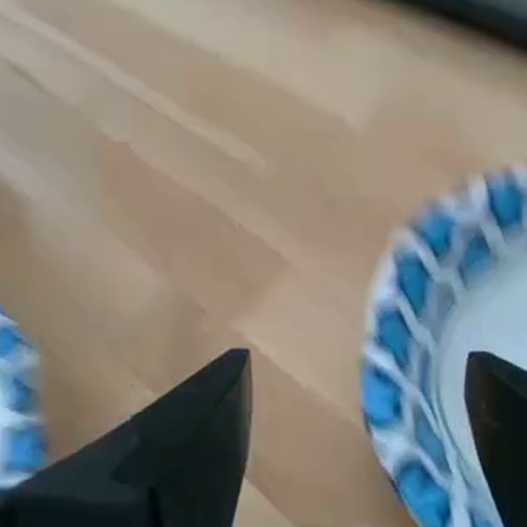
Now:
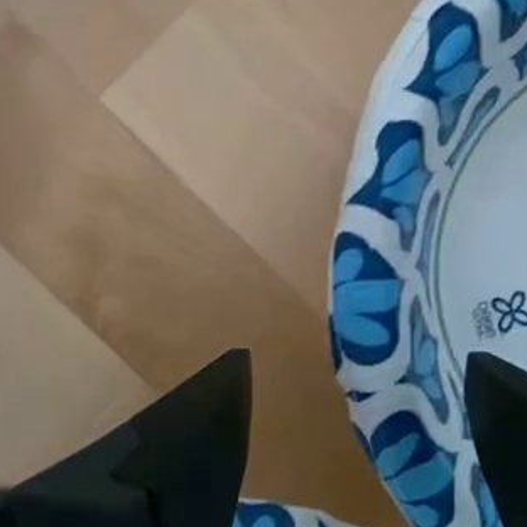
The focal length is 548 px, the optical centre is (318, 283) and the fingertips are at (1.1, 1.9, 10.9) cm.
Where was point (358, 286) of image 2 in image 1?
[373, 384]
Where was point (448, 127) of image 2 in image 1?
[420, 309]
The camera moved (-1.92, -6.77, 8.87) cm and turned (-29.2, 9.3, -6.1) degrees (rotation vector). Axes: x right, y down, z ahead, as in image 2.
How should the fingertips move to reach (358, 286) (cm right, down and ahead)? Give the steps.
Same point in image 1: (373, 384)
Lens distortion: small
Corrected for the turn = (373, 384) rotated by (29.2, -9.3, 6.1) degrees = (287, 98)
Disparity in y = 98 - 286 = -188 px
Pixels from centre = 98 - 283 = -185 px
Depth = (focal length * move down - pixels from centre * move ahead) / disparity = (548 * (-6.77) - (-185) * 8.87) / (-188) = (-3709.96 - (-1640.95)) / (-188) = -2069.01 / (-188) = 11.0 cm
Right of the camera = (x - centre x) * depth / focal length = (358 - 318) * 11.0 / 548 = 0.8 cm
Down from the camera = (y - centre y) * depth / focal length = (286 - 283) * 11.0 / 548 = 0.1 cm
From the fingertips = (right, down, depth) - fingertips = (0.8, 0.1, 11.0) - (1.1, 1.9, 10.9) = (-0.3, -1.8, 0.1) cm
Between the fingers? maybe
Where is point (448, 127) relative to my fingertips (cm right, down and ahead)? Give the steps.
Same point in image 1: (420, 309)
Lens distortion: small
Corrected for the turn = (420, 309) rotated by (29.2, -9.3, 6.1) degrees = (347, 20)
Disparity in y = 20 - 127 = -107 px
Pixels from centre = 20 - 283 = -263 px
Depth = (focal length * move down - pixels from centre * move ahead) / disparity = (548 * (-6.77) - (-263) * 8.87) / (-107) = (-3709.96 - (-2332.81)) / (-107) = -1377.15 / (-107) = 12.9 cm
Right of the camera = (x - centre x) * depth / focal length = (448 - 318) * 12.9 / 548 = 3.1 cm
Down from the camera = (y - centre y) * depth / focal length = (127 - 283) * 12.9 / 548 = -3.7 cm
From the fingertips = (right, down, depth) - fingertips = (3.1, -3.7, 12.9) - (1.1, 1.9, 10.9) = (2.0, -5.6, 2.0) cm
Between the fingers? no
